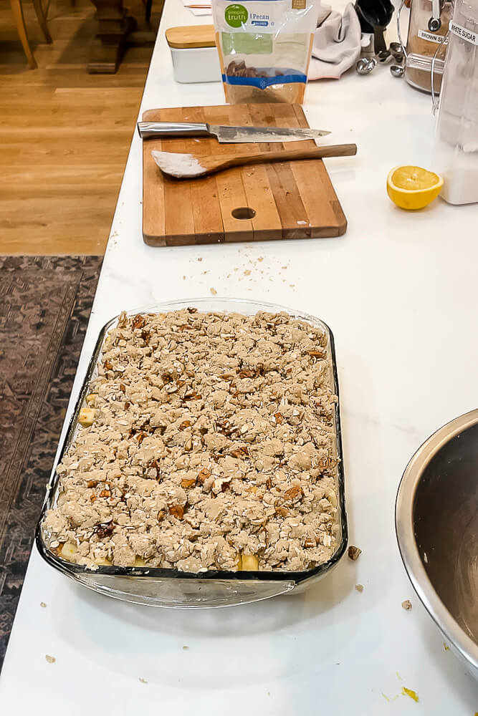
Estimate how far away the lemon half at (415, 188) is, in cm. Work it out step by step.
Opposite edges: (386, 186), (442, 186)
Actual size ≈ 9.5 cm
Apparent size = 442 − 386 = 56 px
Focal length ≈ 610 px
Distance from the camera = focal length × actual size ÷ apparent size = 610 × 9.5 ÷ 56 = 103.5 cm
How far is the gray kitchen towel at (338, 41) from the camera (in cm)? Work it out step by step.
Opposite edges: (349, 2), (337, 79)
Actual size ≈ 19.1 cm
Apparent size = √((349 − 337)² + (79 − 2)²) = 78 px
Distance from the camera = focal length × actual size ÷ apparent size = 610 × 19.1 ÷ 78 = 149.4 cm
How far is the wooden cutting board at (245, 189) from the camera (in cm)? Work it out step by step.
Opposite edges: (142, 211), (344, 211)
Actual size ≈ 33.8 cm
Apparent size = 344 − 142 = 202 px
Distance from the camera = focal length × actual size ÷ apparent size = 610 × 33.8 ÷ 202 = 102.1 cm
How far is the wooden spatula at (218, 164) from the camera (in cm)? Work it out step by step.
Opposite edges: (154, 163), (355, 155)
Actual size ≈ 35.8 cm
Apparent size = √((355 − 154)² + (163 − 155)²) = 201 px
Distance from the camera = focal length × actual size ÷ apparent size = 610 × 35.8 ÷ 201 = 108.6 cm
